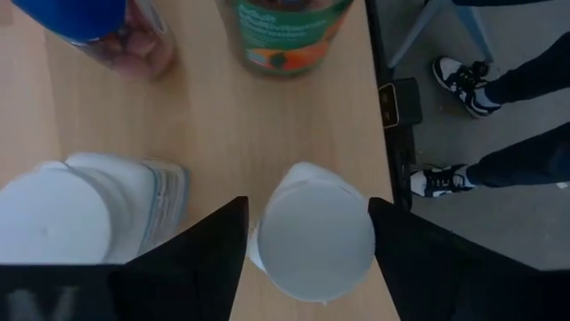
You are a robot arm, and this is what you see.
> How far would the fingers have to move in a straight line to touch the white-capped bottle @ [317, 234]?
1.9 centimetres
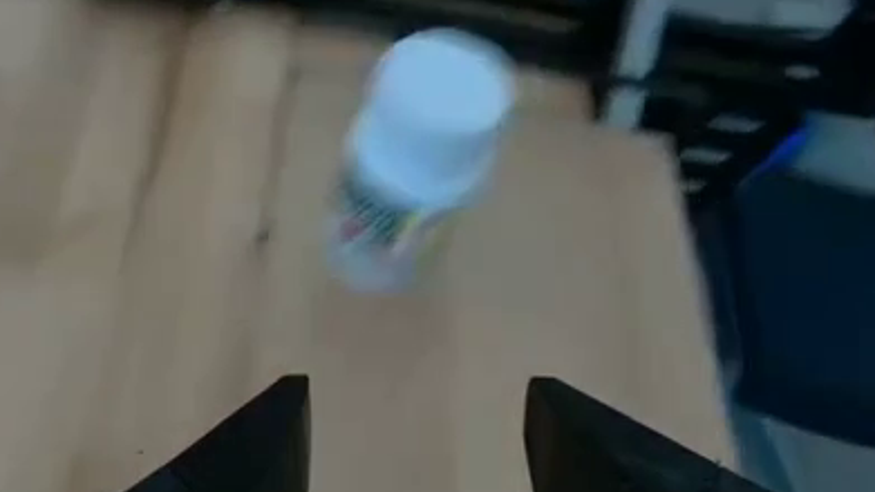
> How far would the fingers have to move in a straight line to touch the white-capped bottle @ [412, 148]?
14.7 centimetres
